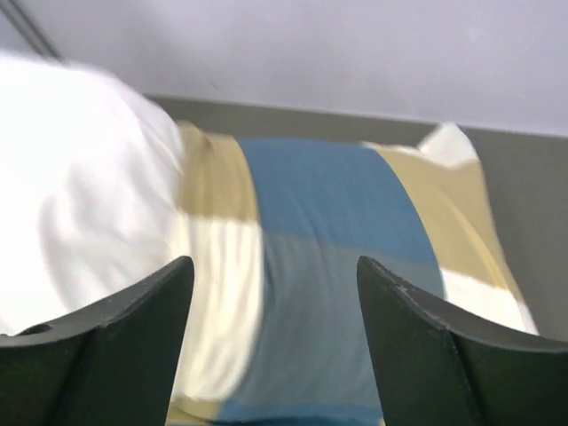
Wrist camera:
<question>Find which of the spot at pixel x=206, y=58 and the spot at pixel x=486, y=336 lies farther from the camera.</question>
<answer>spot at pixel x=206, y=58</answer>
<question>is the spot at pixel x=169, y=374 closer than 8 centimetres to the camera</question>
<answer>no</answer>
<question>What's the length of the vector from the spot at pixel x=206, y=58 to the spot at pixel x=388, y=316, in cm? Digits only.</question>
<answer>64.6</answer>
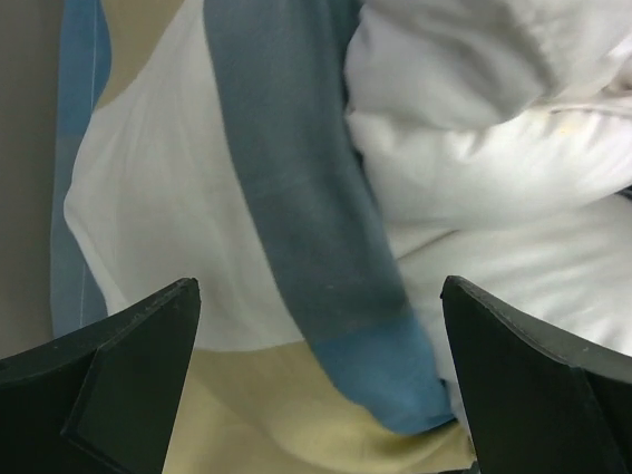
<question>Find which of the spot at pixel x=496, y=429 and the spot at pixel x=464, y=171 lies farther from the camera.</question>
<answer>spot at pixel x=464, y=171</answer>
<question>is the spot at pixel x=548, y=240 closer than 10 centimetres to the camera</question>
<answer>no</answer>
<question>What's the length of the vector from the spot at pixel x=378, y=242 to the spot at pixel x=496, y=429, in cm? Digits only.</question>
<answer>6.5</answer>
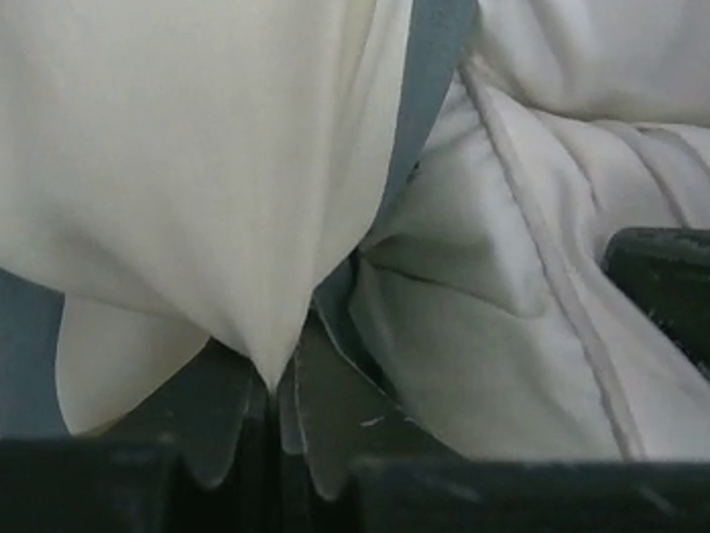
<question>Find which of the spot at pixel x=139, y=192 and the spot at pixel x=241, y=426 lies farther from the camera.</question>
<answer>spot at pixel x=139, y=192</answer>
<question>is the spot at pixel x=389, y=104 closer than 8 centimetres to the camera</question>
<answer>no</answer>
<question>What's the length of the vector from the spot at pixel x=562, y=277 to the spot at pixel x=389, y=104, in cm? Digits only.</question>
<answer>4.3</answer>
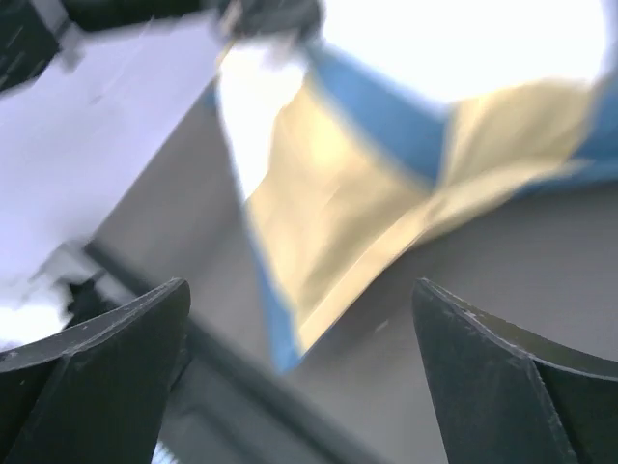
<question>Find which of the spot at pixel x=484, y=233 and the spot at pixel x=171, y=108 lies farther from the camera.</question>
<answer>spot at pixel x=171, y=108</answer>
<question>is the spot at pixel x=73, y=435 closer than 20 centimetres to the camera</question>
<answer>yes</answer>
<question>What's the length of the vector from the spot at pixel x=409, y=376 to the spot at pixel x=469, y=420, in cm? Digits only.</question>
<answer>34.2</answer>
